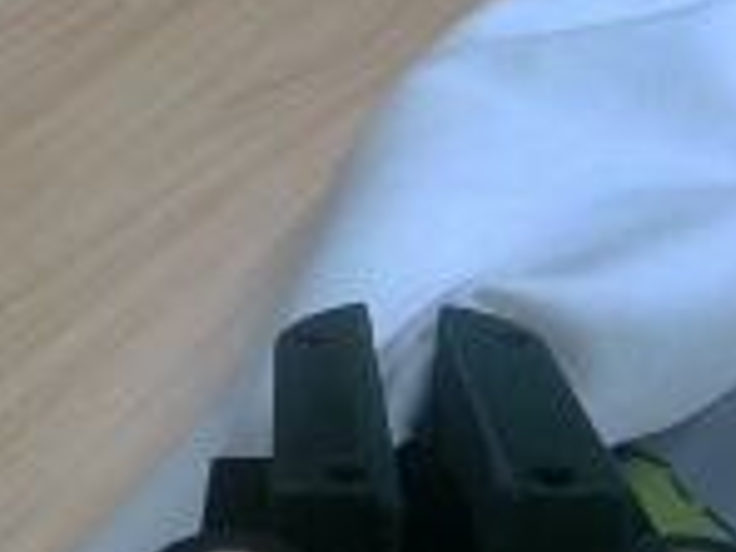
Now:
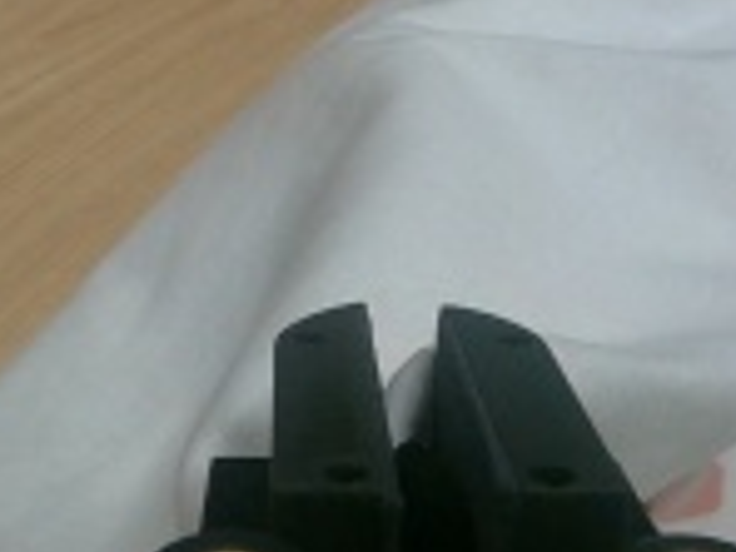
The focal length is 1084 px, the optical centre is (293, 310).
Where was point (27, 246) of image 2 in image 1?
[239, 355]
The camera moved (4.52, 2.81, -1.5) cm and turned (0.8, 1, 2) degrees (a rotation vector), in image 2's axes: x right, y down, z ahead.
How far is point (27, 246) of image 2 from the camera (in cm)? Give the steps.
Match in image 1: (239, 355)
Lens distortion: small
Corrected for the turn = (239, 355) rotated by (-0.8, -1, -2) degrees = (222, 372)
Shift in x = 222 - 27 = 195 px
Pixels from centre = 222 - 293 = -71 px
Depth = (focal length * move right - pixels from centre * move ahead) / shift = (1084 * 4.52 - (-71) * (-1.5)) / 195 = (4899.68 - 106.5) / 195 = 4793.18 / 195 = 24.6 cm
